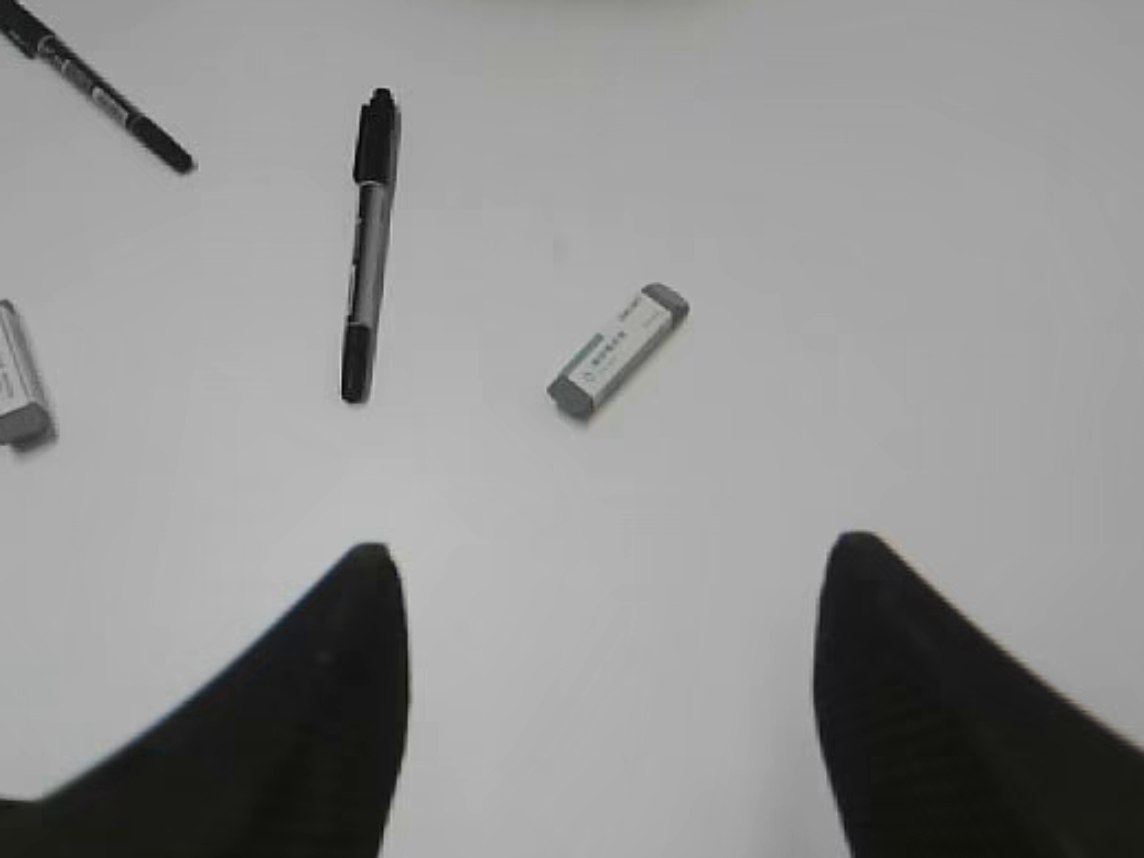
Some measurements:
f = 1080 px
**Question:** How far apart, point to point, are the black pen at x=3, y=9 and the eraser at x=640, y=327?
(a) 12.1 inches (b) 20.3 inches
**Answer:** (a) 12.1 inches

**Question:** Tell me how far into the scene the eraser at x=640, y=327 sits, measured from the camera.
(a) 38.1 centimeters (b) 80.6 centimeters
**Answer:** (a) 38.1 centimeters

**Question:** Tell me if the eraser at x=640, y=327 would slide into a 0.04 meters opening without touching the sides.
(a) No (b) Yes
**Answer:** (b) Yes

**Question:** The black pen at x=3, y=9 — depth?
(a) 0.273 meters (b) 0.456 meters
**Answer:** (b) 0.456 meters

